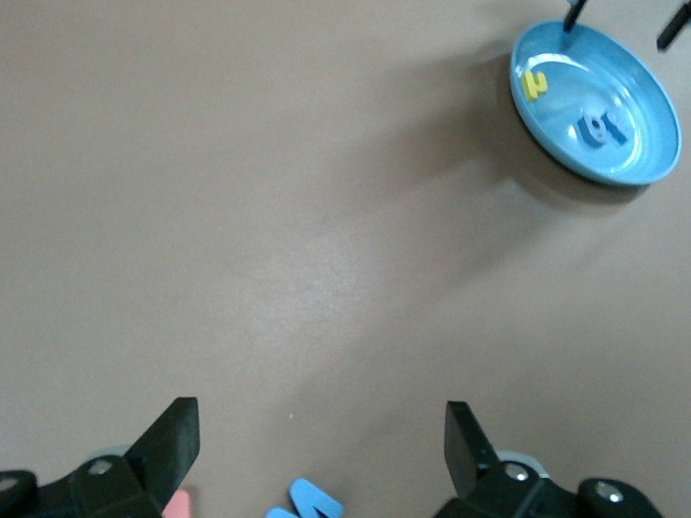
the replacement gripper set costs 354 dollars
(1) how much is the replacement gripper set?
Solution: 354 dollars
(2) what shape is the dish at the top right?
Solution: it's round with a raised rim.
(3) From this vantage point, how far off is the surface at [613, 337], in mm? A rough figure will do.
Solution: 342 mm.
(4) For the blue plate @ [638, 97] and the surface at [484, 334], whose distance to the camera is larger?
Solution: The blue plate @ [638, 97].
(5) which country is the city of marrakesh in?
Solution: marrakesh is in morocco.
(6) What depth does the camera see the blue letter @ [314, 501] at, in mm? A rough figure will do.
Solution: 232 mm.
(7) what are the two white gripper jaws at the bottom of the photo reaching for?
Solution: the jaws are black, not white
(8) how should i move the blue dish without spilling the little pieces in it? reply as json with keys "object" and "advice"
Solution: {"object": "blue dish", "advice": "grip it by the rim, keep it level and move it slowly"}
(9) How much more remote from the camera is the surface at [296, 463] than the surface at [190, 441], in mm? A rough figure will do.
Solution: 98 mm.
